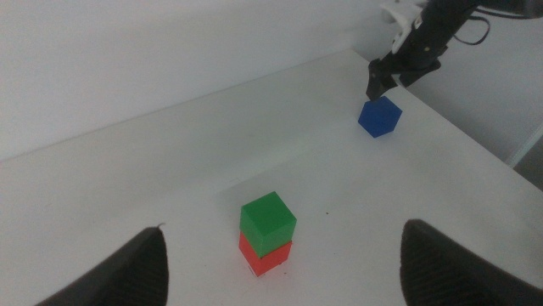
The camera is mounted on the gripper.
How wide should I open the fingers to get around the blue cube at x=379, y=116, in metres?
0.071

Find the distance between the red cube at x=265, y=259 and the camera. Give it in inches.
19.1

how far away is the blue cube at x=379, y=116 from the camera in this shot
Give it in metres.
0.686

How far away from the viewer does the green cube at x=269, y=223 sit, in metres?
0.449

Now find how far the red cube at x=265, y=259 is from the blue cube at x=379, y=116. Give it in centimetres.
34.6

